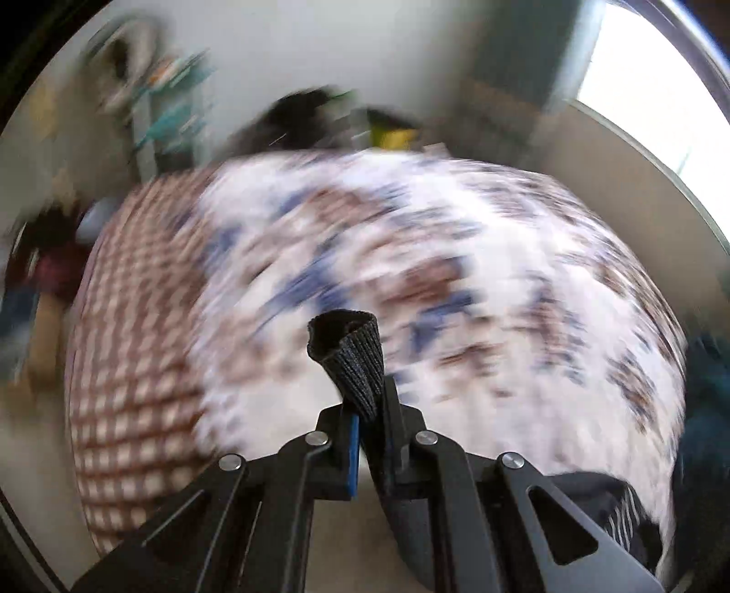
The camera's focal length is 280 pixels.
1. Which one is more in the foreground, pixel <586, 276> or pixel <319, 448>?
Pixel <319, 448>
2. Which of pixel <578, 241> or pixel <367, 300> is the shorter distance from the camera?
Pixel <367, 300>
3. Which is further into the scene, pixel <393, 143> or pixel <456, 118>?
Pixel <456, 118>
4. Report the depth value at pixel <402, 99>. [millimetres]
Approx. 1410 mm
